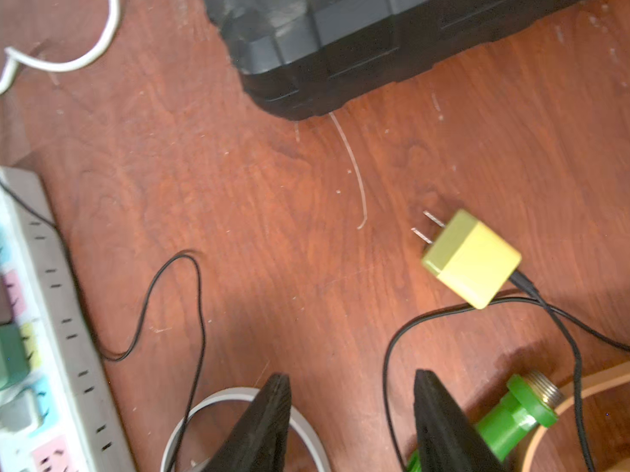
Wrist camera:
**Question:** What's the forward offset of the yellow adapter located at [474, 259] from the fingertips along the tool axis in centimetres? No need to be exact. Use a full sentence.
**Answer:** Along where the gripper points, the separation between its tips and the yellow adapter located at [474, 259] is 8 centimetres.

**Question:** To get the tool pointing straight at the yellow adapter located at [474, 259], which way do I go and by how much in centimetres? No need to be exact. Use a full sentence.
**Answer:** For a straight-on approach to the yellow adapter located at [474, 259], shift the end effector 6 centimetres to the right and 0 centimetres up.

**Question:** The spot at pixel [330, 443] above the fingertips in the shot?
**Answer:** No.

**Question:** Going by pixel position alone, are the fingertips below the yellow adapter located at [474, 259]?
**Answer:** Yes.

